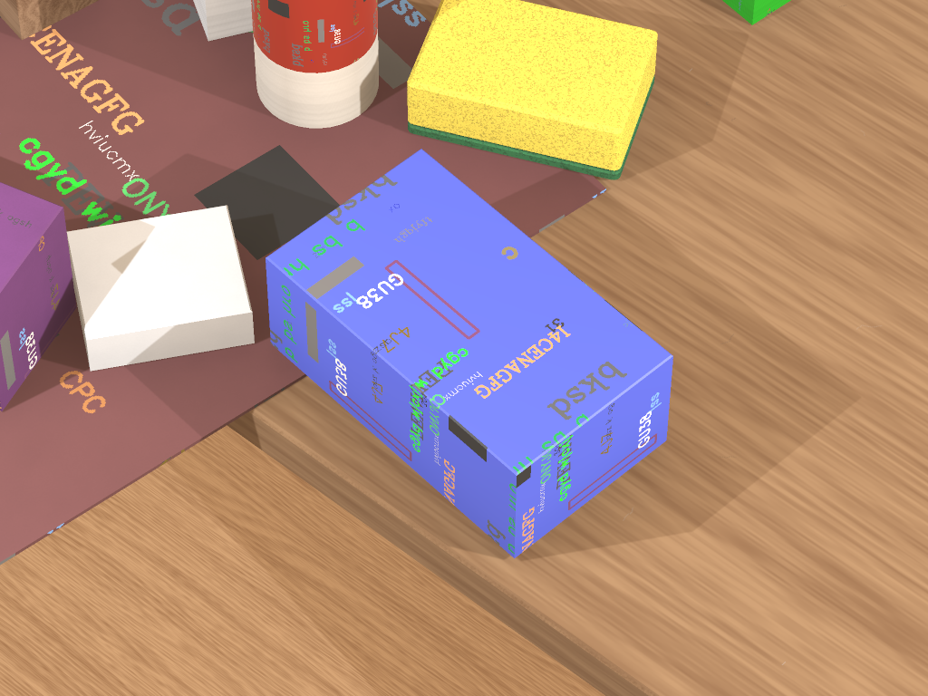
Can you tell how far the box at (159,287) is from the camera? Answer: about 5.5 feet
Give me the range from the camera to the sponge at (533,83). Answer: about 5.7 feet
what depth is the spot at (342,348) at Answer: about 5.3 feet
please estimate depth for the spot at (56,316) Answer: about 5.5 feet
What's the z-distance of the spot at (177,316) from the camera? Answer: about 5.4 feet
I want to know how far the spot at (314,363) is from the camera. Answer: about 5.4 feet
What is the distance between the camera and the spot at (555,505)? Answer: about 5.3 feet
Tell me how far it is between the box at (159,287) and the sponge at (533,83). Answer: about 0.7 feet
